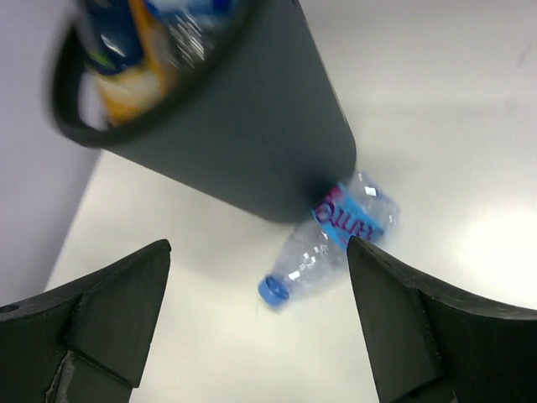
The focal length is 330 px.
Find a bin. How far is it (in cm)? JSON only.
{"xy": [254, 133], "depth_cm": 22.1}
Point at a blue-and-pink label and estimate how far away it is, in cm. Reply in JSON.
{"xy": [341, 218], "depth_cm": 29.0}
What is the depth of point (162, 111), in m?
0.177
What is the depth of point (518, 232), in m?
0.281
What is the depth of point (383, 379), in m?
0.107
